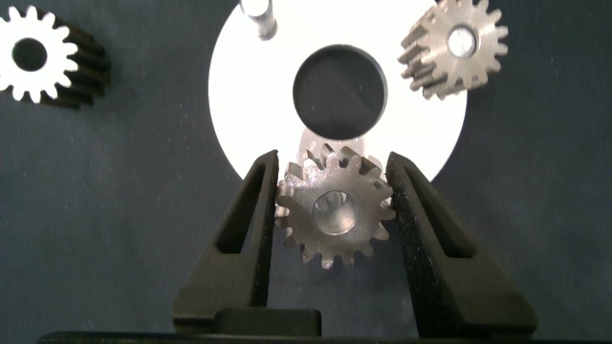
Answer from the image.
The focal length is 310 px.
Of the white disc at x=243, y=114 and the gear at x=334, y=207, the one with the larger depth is the white disc.
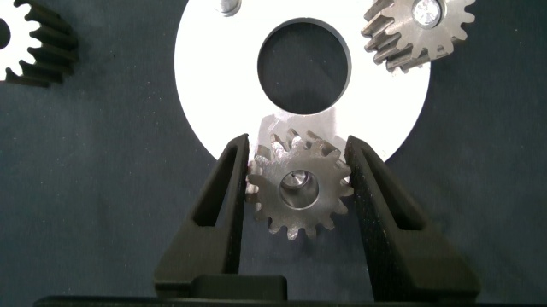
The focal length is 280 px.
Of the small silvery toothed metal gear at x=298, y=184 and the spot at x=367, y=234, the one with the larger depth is the small silvery toothed metal gear at x=298, y=184.
